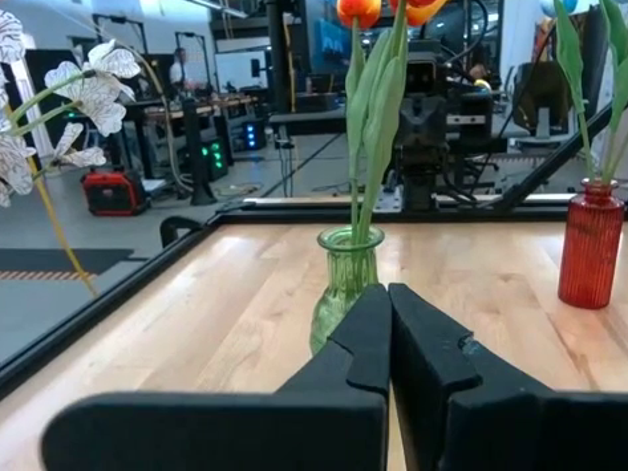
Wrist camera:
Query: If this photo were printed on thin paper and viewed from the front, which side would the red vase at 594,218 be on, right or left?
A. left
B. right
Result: B
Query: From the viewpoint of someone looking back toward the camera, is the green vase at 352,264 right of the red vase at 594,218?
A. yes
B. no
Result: A
